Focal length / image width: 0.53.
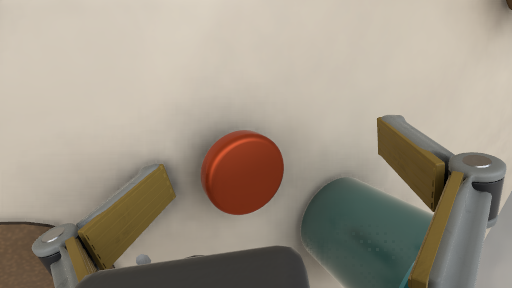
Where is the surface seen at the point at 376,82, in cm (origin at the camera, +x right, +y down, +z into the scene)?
(10.5, -5.4, 24.1)

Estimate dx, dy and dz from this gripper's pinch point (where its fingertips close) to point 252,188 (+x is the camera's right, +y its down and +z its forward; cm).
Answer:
(-0.6, 1.8, -0.6)

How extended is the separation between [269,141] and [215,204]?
0.158 ft

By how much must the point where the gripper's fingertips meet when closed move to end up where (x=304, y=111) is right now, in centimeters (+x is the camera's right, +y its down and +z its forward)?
(3.4, -3.3, 4.1)

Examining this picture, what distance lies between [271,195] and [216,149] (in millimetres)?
48

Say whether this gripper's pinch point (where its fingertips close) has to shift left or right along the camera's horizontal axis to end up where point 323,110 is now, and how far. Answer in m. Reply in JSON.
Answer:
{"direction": "right", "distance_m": 0.051}

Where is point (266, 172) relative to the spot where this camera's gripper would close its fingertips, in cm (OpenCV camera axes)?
(0.3, 0.9, -0.4)

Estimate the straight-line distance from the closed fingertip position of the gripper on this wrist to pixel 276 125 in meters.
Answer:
0.041

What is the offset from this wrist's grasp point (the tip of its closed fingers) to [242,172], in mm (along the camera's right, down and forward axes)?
(-11, 8, -13)

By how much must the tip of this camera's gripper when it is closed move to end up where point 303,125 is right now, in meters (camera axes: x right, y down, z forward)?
(0.034, -0.023, 0.044)

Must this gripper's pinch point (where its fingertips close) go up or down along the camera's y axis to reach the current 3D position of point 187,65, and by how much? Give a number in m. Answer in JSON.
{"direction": "up", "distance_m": 0.055}

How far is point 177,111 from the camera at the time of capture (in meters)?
0.168

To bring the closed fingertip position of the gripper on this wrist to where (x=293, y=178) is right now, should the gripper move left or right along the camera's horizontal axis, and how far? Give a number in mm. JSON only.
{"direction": "right", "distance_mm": 27}

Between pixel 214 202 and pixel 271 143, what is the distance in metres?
0.048

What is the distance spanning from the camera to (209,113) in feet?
0.583

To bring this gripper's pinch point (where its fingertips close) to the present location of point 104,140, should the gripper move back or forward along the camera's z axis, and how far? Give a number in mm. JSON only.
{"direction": "back", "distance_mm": 19}

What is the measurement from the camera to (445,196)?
0.092 m

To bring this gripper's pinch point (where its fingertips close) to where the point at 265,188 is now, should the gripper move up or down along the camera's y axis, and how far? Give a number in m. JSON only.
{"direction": "down", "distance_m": 0.019}

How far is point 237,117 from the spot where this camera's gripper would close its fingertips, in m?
0.034

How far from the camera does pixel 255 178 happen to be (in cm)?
16.6
